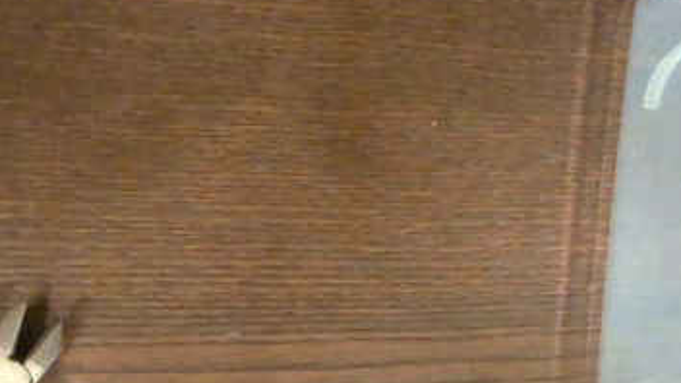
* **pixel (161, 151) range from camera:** 176 millimeters
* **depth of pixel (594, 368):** 187 millimeters
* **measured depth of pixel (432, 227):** 184 millimeters
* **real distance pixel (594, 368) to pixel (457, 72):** 97 millimeters
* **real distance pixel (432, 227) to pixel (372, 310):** 30 millimeters
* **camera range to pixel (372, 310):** 180 millimeters
